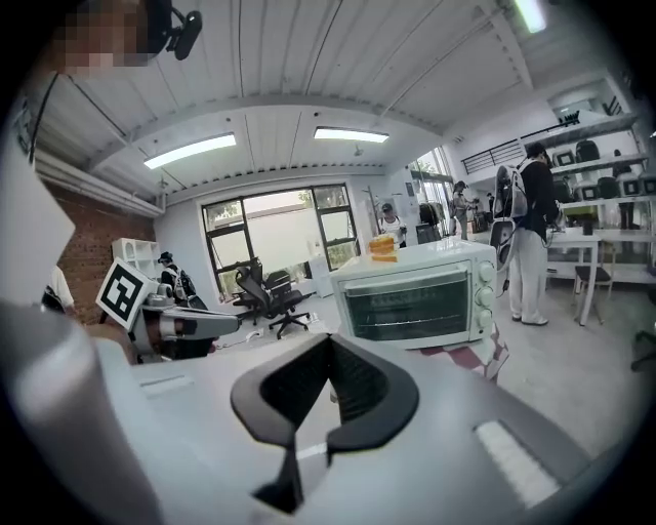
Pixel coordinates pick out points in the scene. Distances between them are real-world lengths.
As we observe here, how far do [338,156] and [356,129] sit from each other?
124.8 centimetres

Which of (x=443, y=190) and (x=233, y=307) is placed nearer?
(x=233, y=307)

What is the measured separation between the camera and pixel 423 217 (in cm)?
391.0

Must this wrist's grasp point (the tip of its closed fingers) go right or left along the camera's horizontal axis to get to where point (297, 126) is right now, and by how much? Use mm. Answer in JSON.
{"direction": "left", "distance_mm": 484}

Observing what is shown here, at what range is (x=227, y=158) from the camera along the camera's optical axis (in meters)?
2.041

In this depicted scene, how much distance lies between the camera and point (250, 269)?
2509 mm

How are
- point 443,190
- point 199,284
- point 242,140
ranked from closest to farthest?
point 242,140
point 199,284
point 443,190

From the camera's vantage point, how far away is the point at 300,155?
2.632 m

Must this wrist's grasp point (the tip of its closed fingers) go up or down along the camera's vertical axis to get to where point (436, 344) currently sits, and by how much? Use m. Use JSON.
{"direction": "down", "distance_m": 0.187}

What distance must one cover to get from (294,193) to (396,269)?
3.585 metres

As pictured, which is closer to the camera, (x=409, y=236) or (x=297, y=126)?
(x=297, y=126)

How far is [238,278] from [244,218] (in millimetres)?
1778

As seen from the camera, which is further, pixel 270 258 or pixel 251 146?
pixel 270 258

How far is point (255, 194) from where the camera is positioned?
123.00 inches

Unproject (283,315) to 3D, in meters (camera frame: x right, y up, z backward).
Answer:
(-0.744, -0.911, -2.256)

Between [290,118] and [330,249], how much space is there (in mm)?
2773

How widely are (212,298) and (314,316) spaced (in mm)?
2182

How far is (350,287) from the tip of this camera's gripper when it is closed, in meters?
0.254

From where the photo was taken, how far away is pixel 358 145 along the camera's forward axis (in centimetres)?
261.2

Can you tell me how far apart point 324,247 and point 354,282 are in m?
3.333

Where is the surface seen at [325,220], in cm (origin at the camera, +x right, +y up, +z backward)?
(-14.4, 87.2, -370.2)

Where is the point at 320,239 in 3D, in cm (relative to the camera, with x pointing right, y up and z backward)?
(-26.3, 41.3, -365.2)

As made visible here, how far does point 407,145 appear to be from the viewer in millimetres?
2683

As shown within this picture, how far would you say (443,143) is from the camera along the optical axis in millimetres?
2351

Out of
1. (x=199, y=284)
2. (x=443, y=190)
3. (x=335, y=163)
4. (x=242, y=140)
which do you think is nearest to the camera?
(x=242, y=140)

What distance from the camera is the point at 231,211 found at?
2959 mm

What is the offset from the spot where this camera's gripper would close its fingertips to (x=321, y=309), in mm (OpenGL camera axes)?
(-166, -852, -2473)
